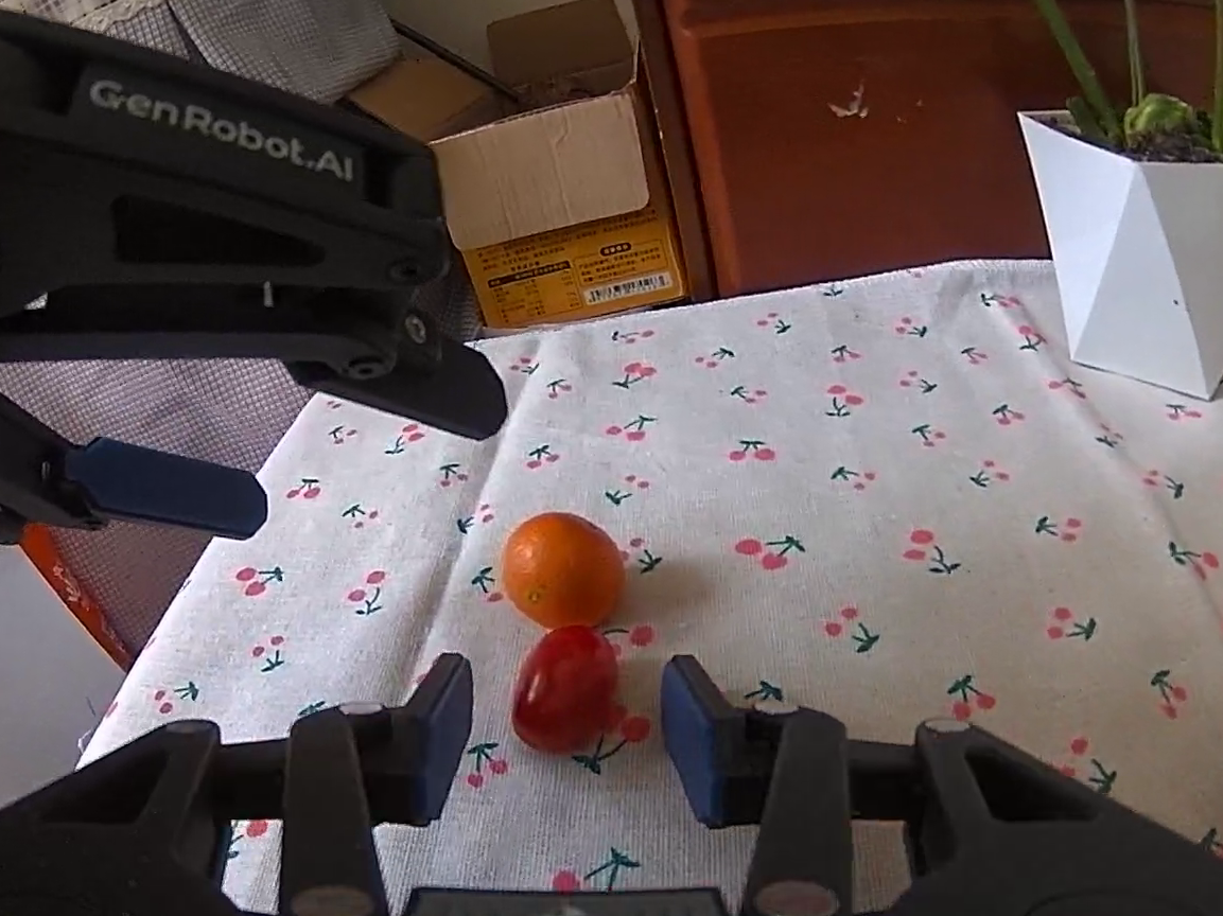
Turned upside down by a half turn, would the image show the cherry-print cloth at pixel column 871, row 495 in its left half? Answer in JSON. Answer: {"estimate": "yes"}
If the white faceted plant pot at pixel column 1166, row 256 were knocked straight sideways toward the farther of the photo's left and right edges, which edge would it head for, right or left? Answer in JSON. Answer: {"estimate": "left"}
